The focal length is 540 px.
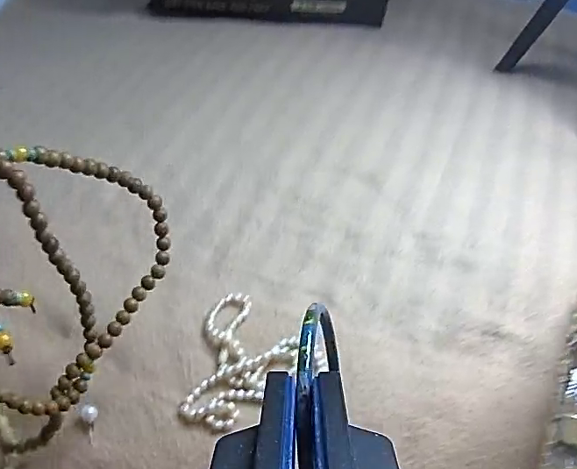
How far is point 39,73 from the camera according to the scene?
0.449 metres

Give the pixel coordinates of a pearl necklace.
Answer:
(229,376)

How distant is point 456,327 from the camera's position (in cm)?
25.4

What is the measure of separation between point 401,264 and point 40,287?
0.206 meters

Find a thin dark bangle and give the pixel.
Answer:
(323, 332)

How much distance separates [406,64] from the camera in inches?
15.91

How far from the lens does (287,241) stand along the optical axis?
0.980 ft

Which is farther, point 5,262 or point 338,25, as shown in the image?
point 338,25

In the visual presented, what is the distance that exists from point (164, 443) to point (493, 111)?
30.3cm

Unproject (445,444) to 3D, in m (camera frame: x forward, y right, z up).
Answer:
(0.216, 0.068, -0.092)

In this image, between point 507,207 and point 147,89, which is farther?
point 147,89

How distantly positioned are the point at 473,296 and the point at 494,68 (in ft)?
0.730

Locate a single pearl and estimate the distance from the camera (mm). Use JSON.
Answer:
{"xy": [89, 415], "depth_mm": 236}

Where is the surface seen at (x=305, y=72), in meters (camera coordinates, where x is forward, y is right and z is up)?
(0.405, 0.013, 0.125)

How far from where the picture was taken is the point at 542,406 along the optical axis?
0.220 metres

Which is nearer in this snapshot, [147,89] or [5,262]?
[5,262]

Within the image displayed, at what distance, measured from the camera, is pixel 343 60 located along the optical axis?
41.3cm

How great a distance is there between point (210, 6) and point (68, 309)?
1.046 feet

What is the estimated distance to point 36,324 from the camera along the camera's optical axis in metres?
0.276

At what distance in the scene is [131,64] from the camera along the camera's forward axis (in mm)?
438
